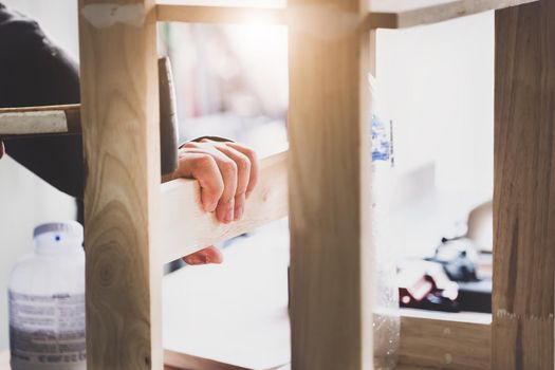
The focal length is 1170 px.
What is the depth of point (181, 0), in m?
0.92
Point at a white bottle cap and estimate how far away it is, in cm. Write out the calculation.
Position in the image: (60, 228)
Edge pixels: (35, 228), (81, 228)
Span in pixels = 81 − 35 = 46 px
True span ≈ 4.8 cm
Depth = focal length × true span / span in pixels = 1170 × 4.8 / 46 = 122.1 cm
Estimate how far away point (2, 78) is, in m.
1.50
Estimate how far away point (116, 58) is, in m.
0.91
